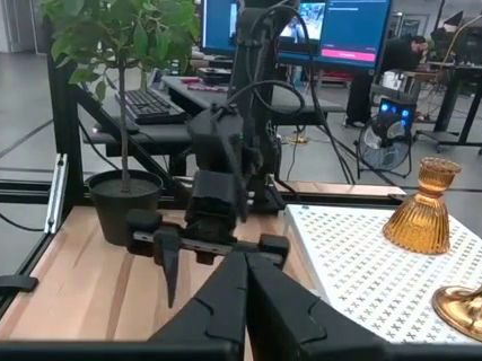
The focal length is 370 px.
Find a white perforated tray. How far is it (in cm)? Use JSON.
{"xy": [376, 280], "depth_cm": 33.0}
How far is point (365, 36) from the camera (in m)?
0.907
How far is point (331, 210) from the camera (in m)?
0.458
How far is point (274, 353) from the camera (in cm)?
7.1
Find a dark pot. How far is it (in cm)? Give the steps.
Position in the image: (115, 202)
Edge pixels: (97, 214), (161, 193)
Size in the image = sqrt((161 - 97)**2 + (214 - 193)**2) = 67 px
Actual size ~ 10.6 cm
Distance = focal length * actual size / size in the image = 370 * 10.6 / 67 = 58.5 cm
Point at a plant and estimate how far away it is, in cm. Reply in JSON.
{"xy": [115, 34], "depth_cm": 46.5}
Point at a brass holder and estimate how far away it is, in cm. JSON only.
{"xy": [472, 309], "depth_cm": 28.7}
